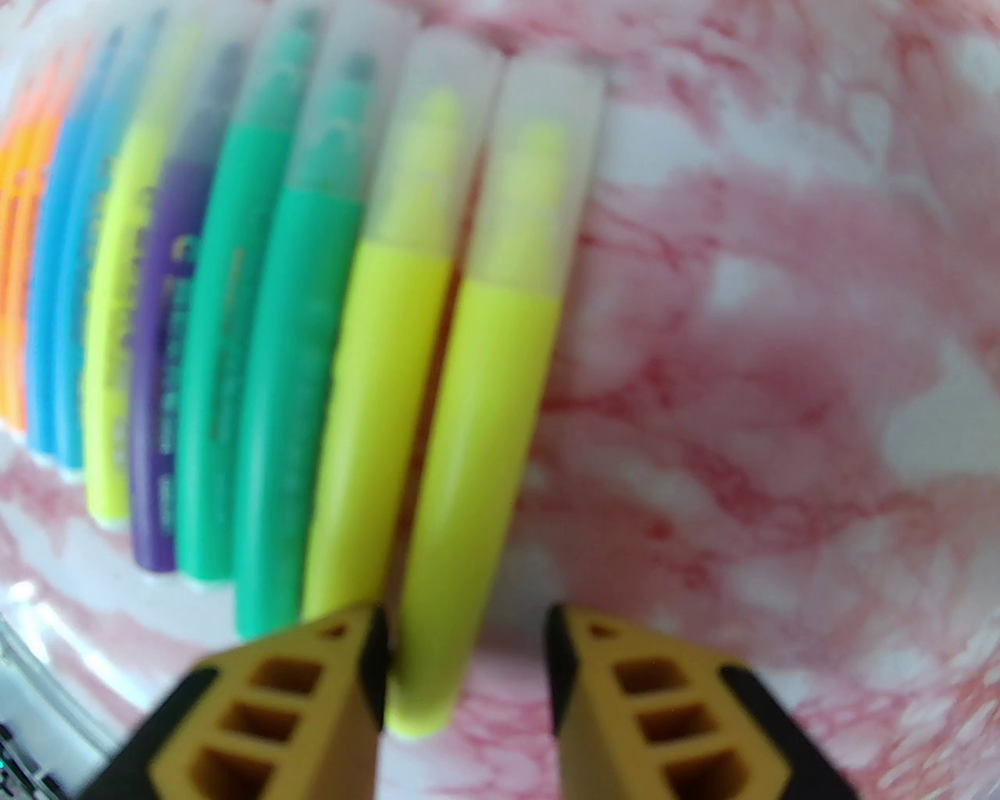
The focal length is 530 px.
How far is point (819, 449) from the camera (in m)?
0.076
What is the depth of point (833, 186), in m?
0.068
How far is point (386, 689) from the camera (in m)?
0.085
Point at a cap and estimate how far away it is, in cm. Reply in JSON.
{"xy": [435, 134], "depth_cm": 7.7}
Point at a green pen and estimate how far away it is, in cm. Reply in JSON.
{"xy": [321, 206], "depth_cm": 7.8}
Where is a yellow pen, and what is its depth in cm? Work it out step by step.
Position in the image: (526, 231)
Endpoints: (440, 388), (537, 409)
Size in pixels = √((537 − 440)² + (409 − 388)²) = 99 px
True size ≈ 1.5 cm
Depth = focal length × true size ÷ size in pixels = 530 × 1.5 ÷ 99 = 8.0 cm
